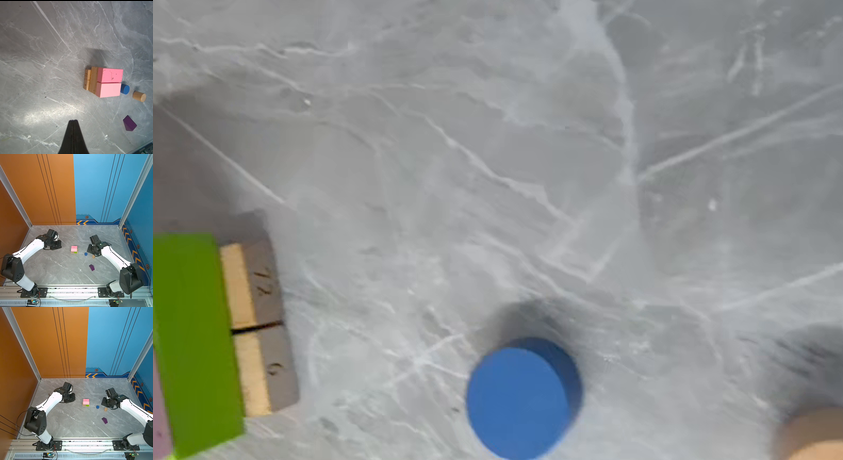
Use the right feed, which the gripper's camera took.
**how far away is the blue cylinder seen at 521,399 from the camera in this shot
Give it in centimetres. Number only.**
19.4

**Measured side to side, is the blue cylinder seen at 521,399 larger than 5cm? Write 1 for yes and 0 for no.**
0

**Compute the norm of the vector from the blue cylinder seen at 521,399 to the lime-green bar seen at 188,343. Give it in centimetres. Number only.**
9.9

